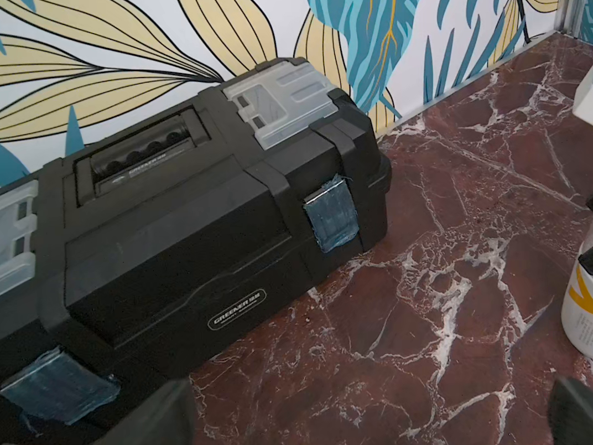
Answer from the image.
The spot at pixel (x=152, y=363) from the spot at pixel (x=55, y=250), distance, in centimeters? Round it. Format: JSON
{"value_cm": 13}
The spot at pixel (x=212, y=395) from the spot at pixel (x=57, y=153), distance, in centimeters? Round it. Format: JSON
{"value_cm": 30}
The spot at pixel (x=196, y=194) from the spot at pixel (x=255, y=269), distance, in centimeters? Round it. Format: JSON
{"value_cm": 9}
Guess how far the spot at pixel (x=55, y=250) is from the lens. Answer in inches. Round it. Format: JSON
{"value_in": 13}
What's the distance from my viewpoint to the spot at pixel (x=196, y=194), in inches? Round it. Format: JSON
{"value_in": 13}
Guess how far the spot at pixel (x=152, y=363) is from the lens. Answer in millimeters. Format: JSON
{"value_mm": 396}
